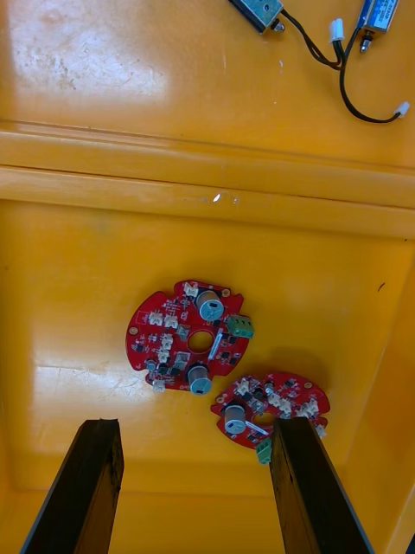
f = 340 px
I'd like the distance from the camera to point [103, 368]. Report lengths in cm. It's 26.1 cm away.
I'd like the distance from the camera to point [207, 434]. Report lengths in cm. It's 28.9 cm away.
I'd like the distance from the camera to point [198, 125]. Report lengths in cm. It's 20.9 cm away.
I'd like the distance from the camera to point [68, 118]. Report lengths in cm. It's 20.4 cm away.
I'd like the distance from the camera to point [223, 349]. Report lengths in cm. It's 25.7 cm away.
